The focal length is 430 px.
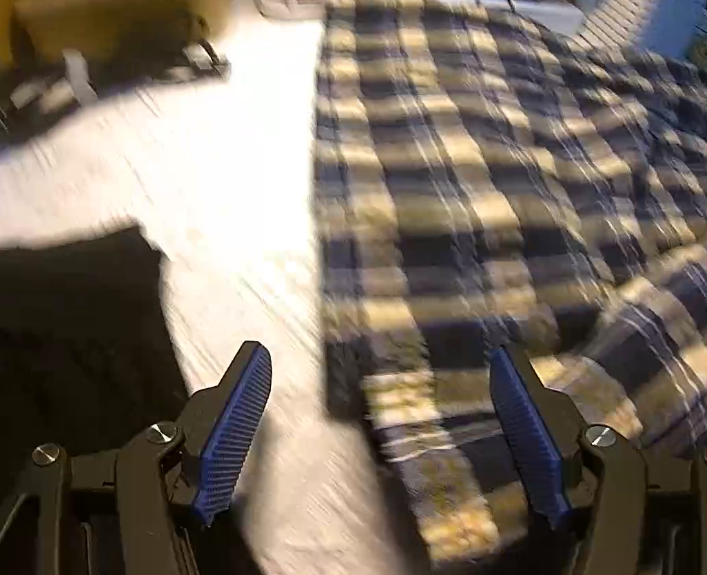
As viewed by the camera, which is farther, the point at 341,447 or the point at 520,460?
the point at 341,447

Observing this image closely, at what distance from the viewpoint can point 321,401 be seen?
13.7 cm

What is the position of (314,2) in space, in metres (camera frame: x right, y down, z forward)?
(-0.032, -0.208, 0.260)

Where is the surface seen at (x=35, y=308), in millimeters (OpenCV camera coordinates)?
(-106, 10, 112)

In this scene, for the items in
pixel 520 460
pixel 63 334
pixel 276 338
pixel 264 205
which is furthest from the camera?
pixel 264 205

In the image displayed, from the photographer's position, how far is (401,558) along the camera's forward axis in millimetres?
111

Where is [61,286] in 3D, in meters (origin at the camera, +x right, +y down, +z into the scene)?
(-0.100, 0.003, 0.120)

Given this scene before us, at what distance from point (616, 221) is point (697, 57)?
13.15 inches

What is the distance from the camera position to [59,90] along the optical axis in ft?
0.594

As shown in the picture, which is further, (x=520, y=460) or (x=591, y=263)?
(x=591, y=263)

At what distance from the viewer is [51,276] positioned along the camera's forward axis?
0.123 metres

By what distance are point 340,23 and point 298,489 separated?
277 mm

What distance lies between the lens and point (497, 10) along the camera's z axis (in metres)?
0.270

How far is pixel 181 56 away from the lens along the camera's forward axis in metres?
0.216

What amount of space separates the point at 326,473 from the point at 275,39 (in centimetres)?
26.5

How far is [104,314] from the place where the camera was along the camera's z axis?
0.118 metres

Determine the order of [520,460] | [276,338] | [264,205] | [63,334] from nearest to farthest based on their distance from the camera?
[520,460], [63,334], [276,338], [264,205]

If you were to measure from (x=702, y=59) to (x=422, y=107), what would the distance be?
374mm

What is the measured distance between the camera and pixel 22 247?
0.131m

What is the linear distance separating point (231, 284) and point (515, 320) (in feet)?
0.350

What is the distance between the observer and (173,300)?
0.148 metres

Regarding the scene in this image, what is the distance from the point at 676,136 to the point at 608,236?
0.478 ft

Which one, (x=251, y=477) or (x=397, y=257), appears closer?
(x=251, y=477)
